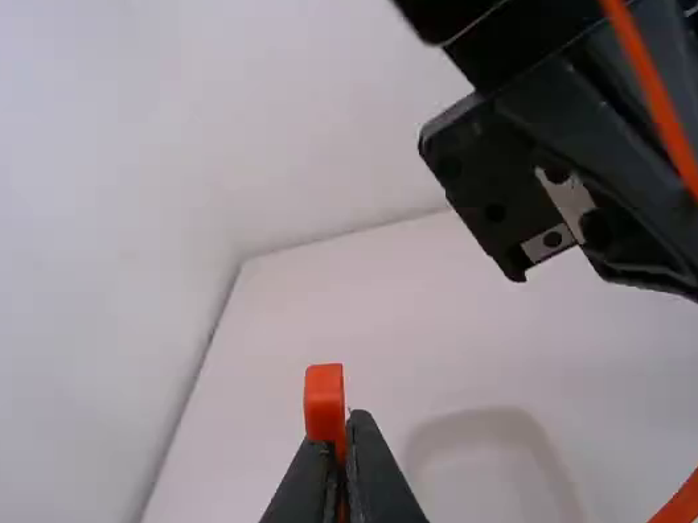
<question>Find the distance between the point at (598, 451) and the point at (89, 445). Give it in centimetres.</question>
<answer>48.1cm.</answer>
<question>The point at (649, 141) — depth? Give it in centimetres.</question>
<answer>10.5cm.</answer>
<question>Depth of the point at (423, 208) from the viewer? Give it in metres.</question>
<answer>0.963m.</answer>
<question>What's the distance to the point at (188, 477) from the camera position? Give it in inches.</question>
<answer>22.0in.</answer>
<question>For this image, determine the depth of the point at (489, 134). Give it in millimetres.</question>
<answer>148mm.</answer>
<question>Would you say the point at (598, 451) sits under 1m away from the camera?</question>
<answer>Yes.</answer>
